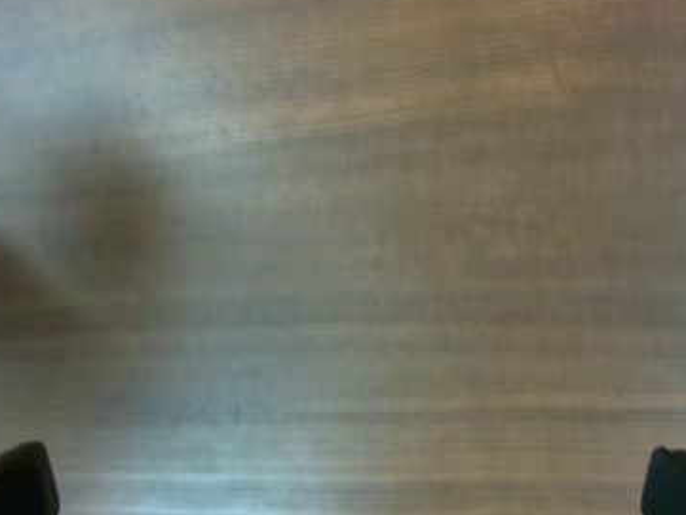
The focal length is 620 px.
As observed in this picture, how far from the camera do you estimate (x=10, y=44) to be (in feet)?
0.963

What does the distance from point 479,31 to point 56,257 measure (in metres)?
0.220

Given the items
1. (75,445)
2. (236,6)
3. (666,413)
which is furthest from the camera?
(75,445)

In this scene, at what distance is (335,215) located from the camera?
263mm

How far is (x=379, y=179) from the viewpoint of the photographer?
0.840ft

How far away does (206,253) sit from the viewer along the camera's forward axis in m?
0.280

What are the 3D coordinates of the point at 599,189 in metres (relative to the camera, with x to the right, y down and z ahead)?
(0.099, -0.026, 0.234)

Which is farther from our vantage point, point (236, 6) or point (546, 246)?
point (236, 6)

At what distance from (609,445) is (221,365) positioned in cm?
17.0

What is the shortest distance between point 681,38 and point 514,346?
13.2 centimetres

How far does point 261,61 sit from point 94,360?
0.536 ft

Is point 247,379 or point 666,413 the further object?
point 247,379

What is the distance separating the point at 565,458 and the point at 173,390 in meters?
0.177

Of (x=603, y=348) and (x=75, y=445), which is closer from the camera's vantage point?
(x=603, y=348)

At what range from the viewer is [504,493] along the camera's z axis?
0.259m

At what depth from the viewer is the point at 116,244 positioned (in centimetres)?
29.2

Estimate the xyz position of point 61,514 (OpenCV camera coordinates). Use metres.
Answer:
(-0.143, 0.131, 0.319)

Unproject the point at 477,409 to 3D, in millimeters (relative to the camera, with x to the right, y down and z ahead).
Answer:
(57, 64, 257)

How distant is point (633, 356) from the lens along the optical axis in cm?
23.9

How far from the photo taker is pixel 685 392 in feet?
0.772

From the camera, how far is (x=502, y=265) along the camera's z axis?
0.247 m

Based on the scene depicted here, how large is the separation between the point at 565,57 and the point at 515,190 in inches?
2.11

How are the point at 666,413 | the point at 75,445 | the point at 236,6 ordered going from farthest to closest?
the point at 75,445 > the point at 236,6 > the point at 666,413
